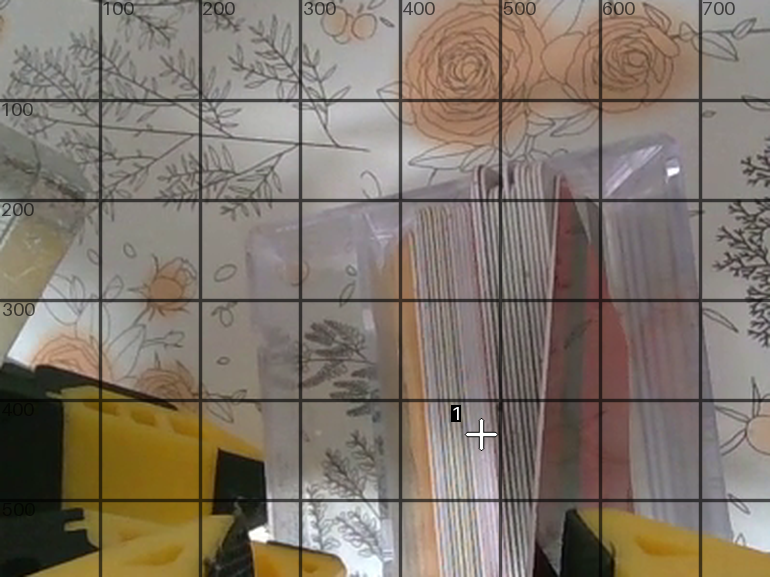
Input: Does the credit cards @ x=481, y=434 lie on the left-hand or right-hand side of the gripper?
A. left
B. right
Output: B
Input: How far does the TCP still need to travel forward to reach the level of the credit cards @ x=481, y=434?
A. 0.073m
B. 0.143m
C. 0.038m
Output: C
